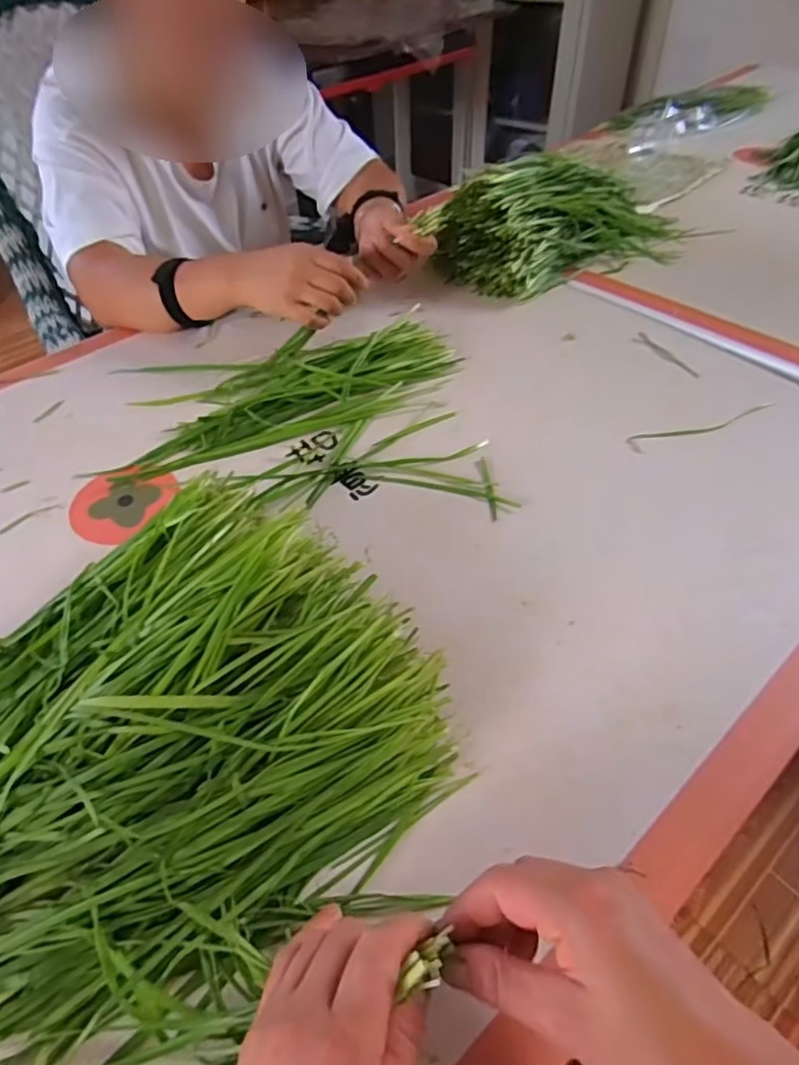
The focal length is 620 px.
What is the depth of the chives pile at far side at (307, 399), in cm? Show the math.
Edges: (113, 472), (459, 358)
Actual size ≈ 37.6 cm
Apparent size = sqrt((459 - 113)^2 + (472 - 358)^2) = 364 px
Depth = focal length * actual size / apparent size = 620 * 37.6 / 364 = 64.0 cm
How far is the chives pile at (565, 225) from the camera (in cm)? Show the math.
Edges: (446, 280), (665, 217)
Actual size ≈ 28.7 cm
Apparent size = sqrt((665 - 446)^2 + (280 - 217)^2) = 228 px
Depth = focal length * actual size / apparent size = 620 * 28.7 / 228 = 78.0 cm
